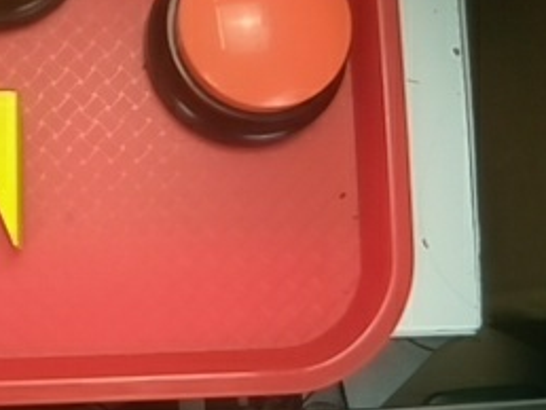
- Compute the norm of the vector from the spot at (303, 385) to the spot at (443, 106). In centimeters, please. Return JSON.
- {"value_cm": 14.9}
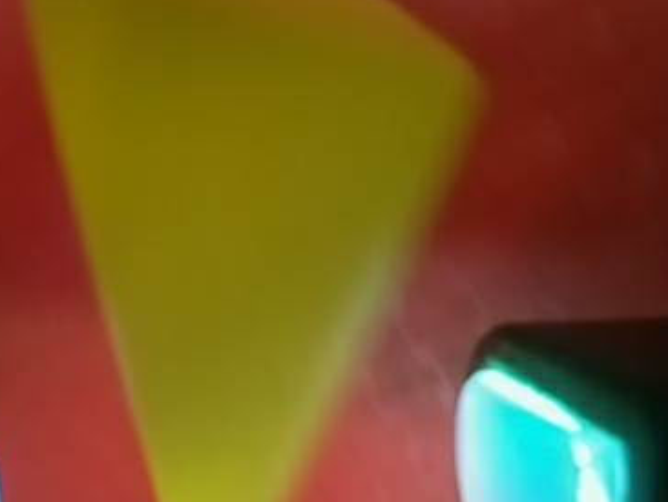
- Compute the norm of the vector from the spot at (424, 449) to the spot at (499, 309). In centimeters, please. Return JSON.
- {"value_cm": 2.6}
